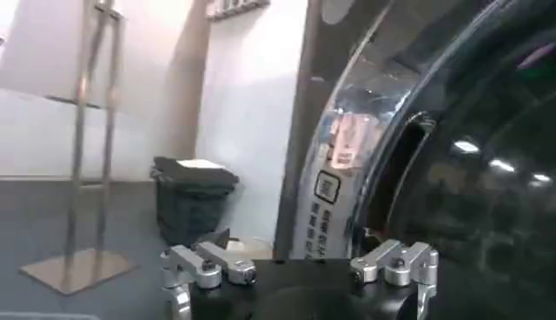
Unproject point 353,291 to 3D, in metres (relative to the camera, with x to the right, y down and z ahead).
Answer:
(0.033, 0.057, 0.130)

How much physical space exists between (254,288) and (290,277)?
19 mm

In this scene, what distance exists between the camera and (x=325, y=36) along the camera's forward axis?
0.313m

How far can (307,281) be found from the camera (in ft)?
0.454

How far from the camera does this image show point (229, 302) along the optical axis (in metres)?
0.122

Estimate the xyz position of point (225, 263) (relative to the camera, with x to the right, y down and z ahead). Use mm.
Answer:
(-27, 47, 138)

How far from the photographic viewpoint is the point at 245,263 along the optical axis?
0.455 feet

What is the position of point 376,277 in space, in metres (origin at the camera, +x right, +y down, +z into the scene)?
(0.047, 0.055, 0.140)

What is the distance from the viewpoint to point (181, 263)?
0.457 ft

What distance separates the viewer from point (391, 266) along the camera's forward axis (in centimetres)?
14.3

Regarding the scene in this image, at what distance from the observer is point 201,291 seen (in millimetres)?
129

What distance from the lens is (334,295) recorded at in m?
0.127

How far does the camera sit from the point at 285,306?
121 millimetres
